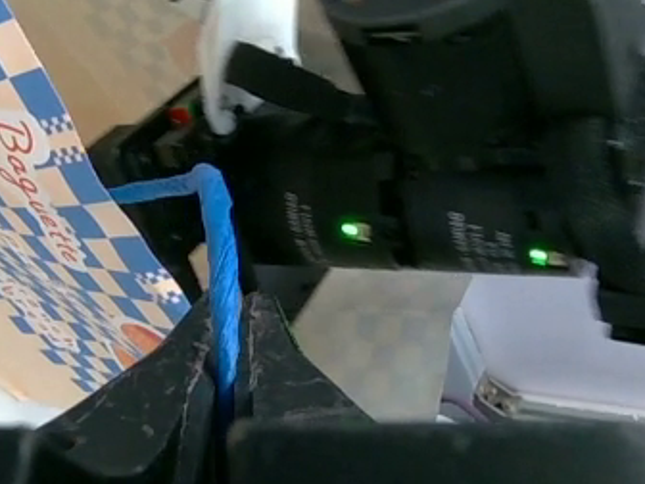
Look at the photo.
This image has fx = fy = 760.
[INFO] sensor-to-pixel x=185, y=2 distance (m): 0.25
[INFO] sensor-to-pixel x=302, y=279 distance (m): 0.30
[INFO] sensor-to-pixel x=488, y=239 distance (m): 0.22
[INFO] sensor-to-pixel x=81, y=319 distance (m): 0.28
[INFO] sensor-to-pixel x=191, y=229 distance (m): 0.26
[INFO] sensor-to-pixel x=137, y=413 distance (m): 0.08
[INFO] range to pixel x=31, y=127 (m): 0.19
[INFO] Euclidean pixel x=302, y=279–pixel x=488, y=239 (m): 0.09
